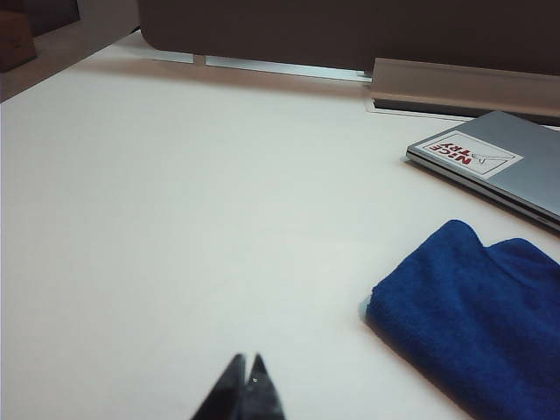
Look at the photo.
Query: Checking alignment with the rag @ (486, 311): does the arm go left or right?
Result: right
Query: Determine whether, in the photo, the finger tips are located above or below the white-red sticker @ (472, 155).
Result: below
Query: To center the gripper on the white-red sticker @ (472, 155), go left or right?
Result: right
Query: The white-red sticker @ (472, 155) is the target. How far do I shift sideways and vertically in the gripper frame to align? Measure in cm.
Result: 22.1 cm to the right and 8.9 cm down
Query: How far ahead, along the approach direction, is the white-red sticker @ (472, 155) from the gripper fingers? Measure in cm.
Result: 37.7 cm
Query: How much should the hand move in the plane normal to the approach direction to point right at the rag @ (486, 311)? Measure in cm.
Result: 14.1 cm to the right and 10.9 cm down
